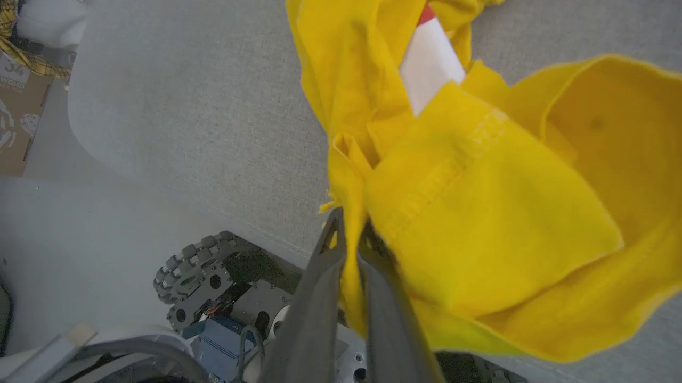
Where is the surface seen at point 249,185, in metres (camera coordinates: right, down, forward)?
(-0.071, -0.003, 0.204)

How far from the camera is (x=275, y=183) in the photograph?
0.194 m

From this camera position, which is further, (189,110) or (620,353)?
(189,110)

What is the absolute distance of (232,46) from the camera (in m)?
0.216

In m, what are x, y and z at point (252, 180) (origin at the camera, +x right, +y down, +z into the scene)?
(-0.068, -0.008, 0.202)

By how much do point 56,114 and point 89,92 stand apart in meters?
1.235

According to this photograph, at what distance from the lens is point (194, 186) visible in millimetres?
230

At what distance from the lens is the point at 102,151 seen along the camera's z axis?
29.5 centimetres

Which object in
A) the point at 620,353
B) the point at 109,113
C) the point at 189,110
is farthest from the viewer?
the point at 109,113

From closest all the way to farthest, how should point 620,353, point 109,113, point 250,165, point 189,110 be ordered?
1. point 620,353
2. point 250,165
3. point 189,110
4. point 109,113

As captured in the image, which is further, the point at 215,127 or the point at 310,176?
the point at 215,127

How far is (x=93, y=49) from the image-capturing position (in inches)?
12.30

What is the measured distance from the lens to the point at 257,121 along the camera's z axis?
7.98 inches

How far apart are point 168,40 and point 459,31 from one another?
0.263 m

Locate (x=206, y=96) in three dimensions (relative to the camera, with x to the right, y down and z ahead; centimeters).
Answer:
(-11.7, -8.2, 22.5)

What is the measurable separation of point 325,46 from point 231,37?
0.487 feet

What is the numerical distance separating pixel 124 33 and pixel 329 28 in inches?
12.27

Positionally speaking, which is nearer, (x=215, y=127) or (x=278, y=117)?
(x=278, y=117)

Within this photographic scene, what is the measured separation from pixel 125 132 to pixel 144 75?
0.065m

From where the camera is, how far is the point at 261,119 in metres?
0.201

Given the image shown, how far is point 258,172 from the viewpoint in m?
0.200

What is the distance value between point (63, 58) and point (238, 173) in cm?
158.6

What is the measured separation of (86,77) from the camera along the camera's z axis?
314mm
